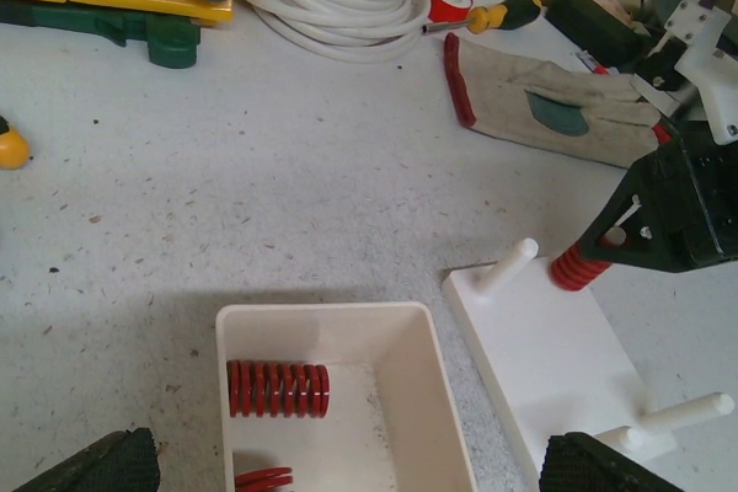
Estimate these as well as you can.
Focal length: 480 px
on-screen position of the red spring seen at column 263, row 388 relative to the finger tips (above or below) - above
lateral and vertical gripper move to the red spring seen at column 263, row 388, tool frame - left by 1.9 inches, down by 3.2 inches
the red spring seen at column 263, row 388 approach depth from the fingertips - 5.2 inches
